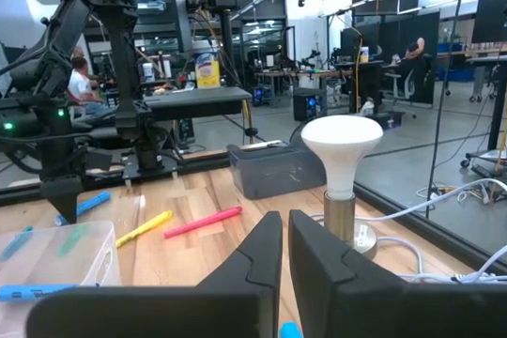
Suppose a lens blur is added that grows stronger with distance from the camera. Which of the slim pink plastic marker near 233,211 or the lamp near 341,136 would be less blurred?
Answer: the lamp
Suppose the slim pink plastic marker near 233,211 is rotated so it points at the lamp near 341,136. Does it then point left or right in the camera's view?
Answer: right
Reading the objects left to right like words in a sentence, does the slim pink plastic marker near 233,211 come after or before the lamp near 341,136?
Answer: before
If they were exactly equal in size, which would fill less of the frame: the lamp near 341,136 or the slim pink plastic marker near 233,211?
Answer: the slim pink plastic marker
